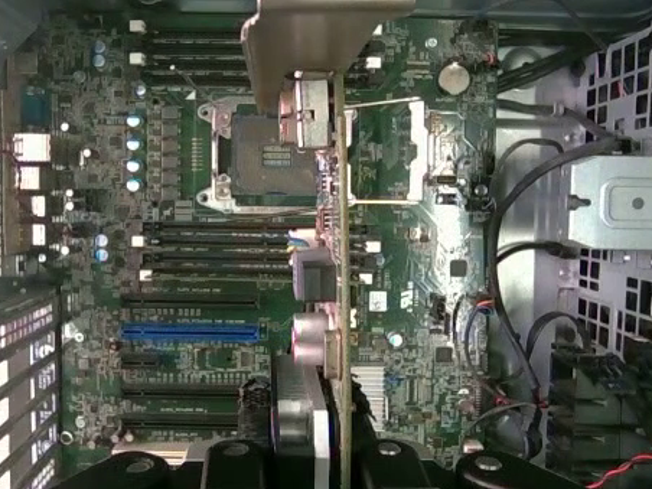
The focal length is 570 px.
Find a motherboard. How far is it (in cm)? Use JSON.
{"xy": [179, 212], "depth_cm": 37.2}
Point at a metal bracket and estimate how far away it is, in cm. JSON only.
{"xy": [631, 202], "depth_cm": 29.1}
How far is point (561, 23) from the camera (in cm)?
36.6
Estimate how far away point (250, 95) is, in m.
0.36
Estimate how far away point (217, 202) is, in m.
0.37
